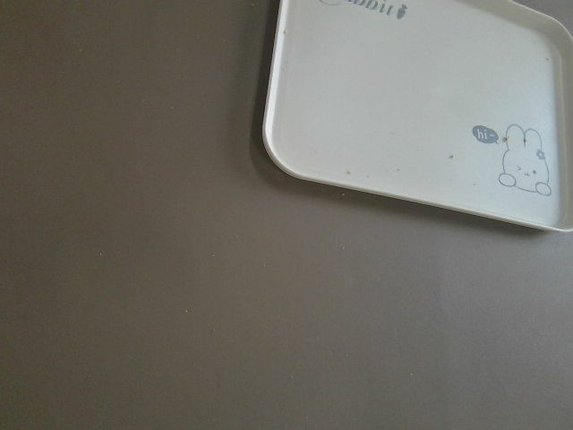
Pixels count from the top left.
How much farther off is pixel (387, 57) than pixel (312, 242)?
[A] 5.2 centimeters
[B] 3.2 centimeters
A

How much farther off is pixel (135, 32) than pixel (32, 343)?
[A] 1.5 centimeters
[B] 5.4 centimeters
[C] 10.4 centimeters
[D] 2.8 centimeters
B

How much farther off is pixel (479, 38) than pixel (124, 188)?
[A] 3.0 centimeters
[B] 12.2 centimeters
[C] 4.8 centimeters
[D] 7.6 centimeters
B

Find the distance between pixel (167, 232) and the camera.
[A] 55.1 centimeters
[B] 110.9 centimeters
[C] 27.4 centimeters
C

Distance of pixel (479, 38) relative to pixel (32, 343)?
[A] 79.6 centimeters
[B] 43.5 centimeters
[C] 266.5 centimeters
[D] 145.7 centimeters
B

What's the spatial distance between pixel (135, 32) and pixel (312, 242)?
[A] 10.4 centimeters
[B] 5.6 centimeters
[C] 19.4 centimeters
C

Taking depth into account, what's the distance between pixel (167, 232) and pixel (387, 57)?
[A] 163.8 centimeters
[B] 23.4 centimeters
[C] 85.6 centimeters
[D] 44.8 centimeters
B

